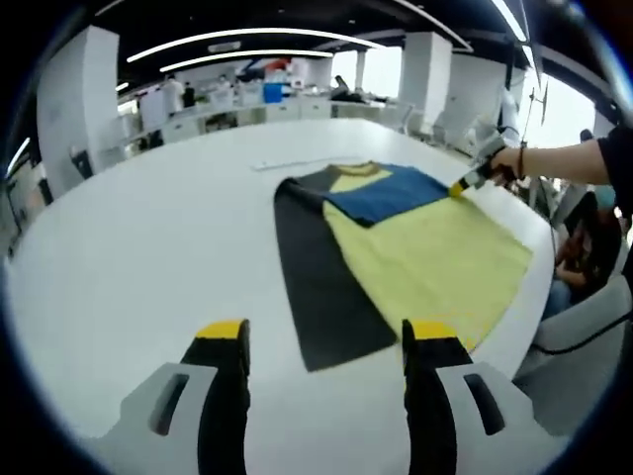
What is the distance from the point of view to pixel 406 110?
2.140 m

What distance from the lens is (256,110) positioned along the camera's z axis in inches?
80.84

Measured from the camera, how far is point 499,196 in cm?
47.5

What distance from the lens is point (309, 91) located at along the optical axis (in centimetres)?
416.2

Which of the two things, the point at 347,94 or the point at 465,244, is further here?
the point at 347,94

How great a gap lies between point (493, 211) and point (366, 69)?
6039mm

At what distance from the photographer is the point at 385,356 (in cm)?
16.5

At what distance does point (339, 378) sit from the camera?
0.149 m

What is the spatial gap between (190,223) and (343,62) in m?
6.758

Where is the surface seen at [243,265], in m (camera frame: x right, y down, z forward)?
(-0.096, 0.031, 0.239)

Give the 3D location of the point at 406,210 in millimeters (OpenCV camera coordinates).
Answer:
(141, -50, 344)

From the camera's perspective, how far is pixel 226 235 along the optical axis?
0.279 m

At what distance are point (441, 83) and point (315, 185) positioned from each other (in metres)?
4.524

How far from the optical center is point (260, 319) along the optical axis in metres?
0.188

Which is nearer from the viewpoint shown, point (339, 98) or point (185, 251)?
point (185, 251)

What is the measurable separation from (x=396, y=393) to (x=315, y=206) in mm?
274
